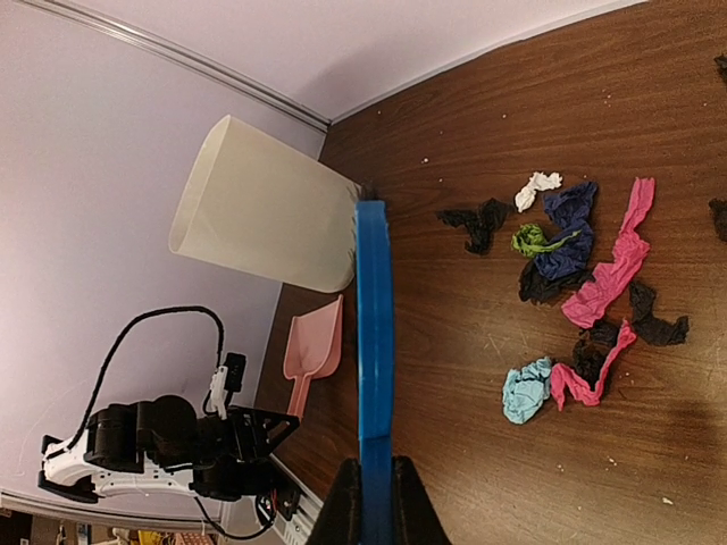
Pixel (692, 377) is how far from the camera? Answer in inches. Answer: 8.4
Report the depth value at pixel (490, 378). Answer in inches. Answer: 14.4
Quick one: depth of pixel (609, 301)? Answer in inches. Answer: 11.0
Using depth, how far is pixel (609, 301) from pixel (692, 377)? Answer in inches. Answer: 3.8
